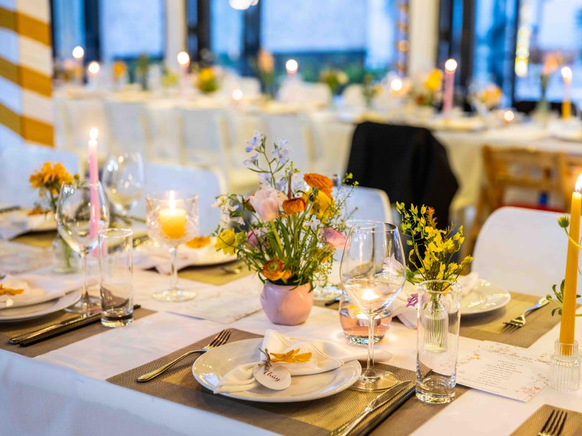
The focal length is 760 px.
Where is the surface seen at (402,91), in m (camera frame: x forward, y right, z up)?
(5.28, 0.77, 0.87)

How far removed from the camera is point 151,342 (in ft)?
4.70

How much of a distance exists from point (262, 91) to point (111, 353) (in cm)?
751

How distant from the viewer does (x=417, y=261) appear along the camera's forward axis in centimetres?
221

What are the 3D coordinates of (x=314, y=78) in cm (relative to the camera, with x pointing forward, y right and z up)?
(854, 27, 156)

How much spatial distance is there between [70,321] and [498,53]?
628 centimetres

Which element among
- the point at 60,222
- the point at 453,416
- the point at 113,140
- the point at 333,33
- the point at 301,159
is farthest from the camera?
the point at 333,33

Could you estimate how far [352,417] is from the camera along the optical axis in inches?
43.7

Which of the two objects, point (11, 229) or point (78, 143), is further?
point (78, 143)

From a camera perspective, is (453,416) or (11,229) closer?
(453,416)

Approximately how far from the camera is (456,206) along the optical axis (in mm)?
4260

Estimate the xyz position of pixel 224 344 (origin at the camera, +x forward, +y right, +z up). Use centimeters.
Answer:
(138, -12, -23)

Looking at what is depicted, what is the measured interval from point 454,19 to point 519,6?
1.98ft

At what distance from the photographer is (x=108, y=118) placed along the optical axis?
610 centimetres

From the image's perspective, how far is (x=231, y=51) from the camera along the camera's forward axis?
362 inches

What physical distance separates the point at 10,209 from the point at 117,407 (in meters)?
1.48

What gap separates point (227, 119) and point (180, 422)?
4272 millimetres

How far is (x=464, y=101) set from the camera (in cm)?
671

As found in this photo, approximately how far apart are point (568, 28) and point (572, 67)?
1.16 ft

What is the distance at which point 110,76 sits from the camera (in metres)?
8.10

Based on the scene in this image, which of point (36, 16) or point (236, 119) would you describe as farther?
point (236, 119)

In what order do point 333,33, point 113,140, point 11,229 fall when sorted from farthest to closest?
point 333,33
point 113,140
point 11,229

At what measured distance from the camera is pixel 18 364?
1361 mm
